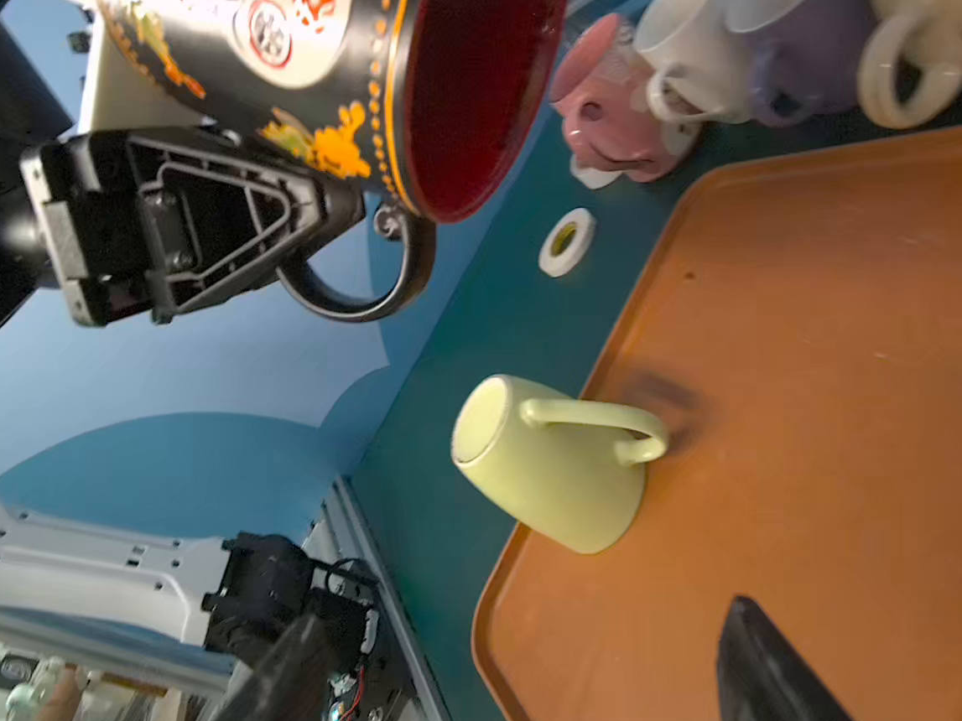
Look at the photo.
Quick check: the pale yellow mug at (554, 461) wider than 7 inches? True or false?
False
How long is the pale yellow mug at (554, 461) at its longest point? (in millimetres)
About 122 millimetres
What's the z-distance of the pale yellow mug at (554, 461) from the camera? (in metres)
About 0.328 metres
